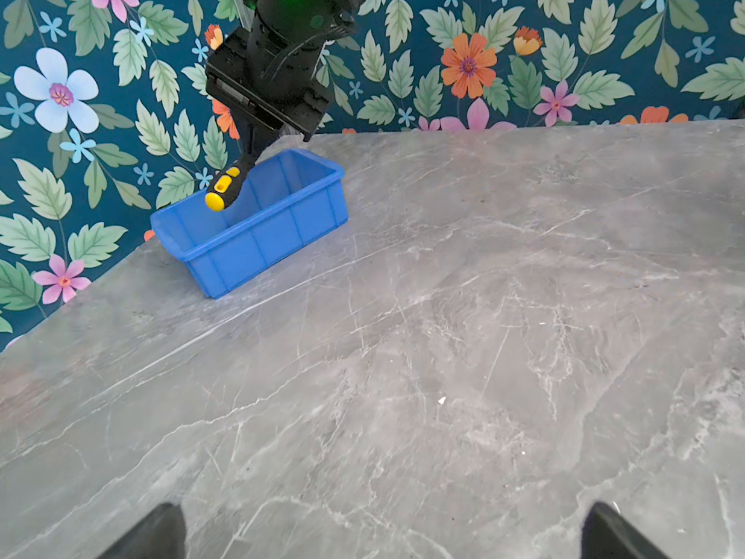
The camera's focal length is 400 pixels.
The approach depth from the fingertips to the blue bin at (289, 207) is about 37 cm.
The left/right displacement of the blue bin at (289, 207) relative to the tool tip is 10 cm left.
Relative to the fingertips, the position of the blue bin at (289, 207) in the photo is higher.
